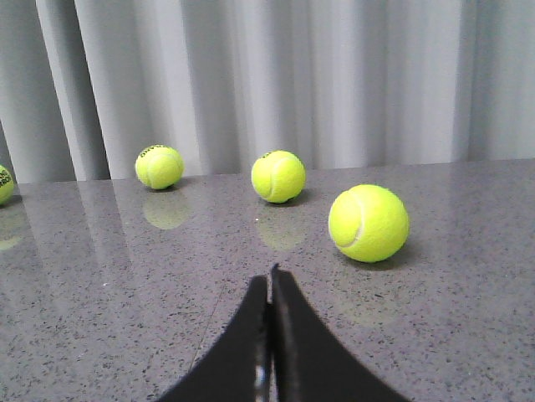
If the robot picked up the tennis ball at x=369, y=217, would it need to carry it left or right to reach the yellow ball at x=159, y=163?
left

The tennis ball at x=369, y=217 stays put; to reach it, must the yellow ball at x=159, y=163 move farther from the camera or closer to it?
closer

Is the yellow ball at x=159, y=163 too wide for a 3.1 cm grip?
yes

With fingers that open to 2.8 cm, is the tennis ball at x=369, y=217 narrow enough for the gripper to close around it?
no

